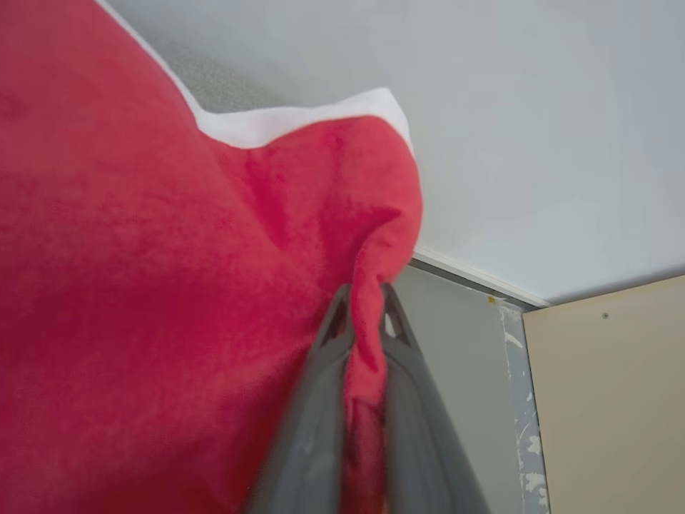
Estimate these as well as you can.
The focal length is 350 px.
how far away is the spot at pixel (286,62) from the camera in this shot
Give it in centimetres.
36.0 cm
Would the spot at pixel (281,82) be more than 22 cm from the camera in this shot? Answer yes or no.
yes
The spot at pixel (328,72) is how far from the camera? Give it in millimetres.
363 mm
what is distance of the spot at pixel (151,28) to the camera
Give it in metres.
0.346 m
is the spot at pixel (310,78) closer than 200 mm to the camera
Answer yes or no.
no
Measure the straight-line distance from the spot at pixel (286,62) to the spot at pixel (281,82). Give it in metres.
0.023 m
